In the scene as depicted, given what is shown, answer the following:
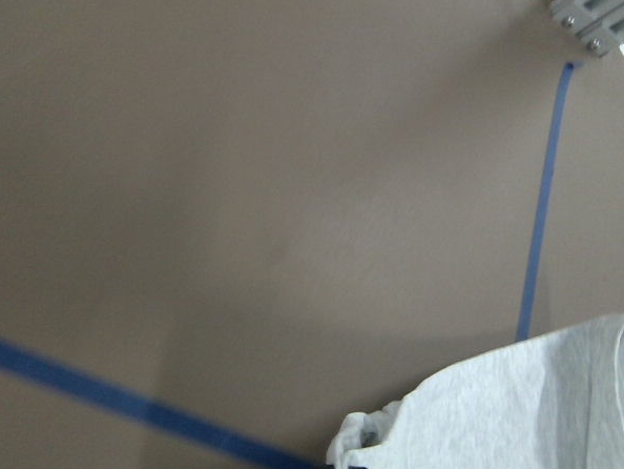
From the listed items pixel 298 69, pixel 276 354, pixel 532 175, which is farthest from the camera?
pixel 532 175

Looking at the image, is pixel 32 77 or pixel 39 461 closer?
pixel 39 461

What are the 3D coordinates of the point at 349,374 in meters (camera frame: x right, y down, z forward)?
(0.020, 0.074, 0.259)

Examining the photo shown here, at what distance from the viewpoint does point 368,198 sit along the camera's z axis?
291 mm

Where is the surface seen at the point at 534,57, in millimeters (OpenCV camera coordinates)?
(179, -142, 394)

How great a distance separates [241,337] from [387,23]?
9.09 inches

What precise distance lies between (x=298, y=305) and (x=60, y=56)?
16.8cm

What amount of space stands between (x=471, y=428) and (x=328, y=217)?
0.14 m

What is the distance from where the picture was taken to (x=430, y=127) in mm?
326

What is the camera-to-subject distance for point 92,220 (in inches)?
8.70

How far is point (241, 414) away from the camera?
23.0cm

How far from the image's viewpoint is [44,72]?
227 millimetres

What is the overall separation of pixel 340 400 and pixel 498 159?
20.5 centimetres

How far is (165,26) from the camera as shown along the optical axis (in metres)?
0.26

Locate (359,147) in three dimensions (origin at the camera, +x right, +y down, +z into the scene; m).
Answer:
(0.029, -0.053, 0.296)

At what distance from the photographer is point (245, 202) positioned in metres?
0.26

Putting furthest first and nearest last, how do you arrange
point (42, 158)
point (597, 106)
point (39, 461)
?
point (597, 106)
point (42, 158)
point (39, 461)

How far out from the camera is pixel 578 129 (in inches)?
15.72

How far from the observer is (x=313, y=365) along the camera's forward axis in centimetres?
25.1

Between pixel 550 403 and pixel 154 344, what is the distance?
235 mm

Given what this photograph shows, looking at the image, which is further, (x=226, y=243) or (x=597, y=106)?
(x=597, y=106)

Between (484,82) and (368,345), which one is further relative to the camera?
(484,82)

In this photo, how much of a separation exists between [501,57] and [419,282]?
202 millimetres
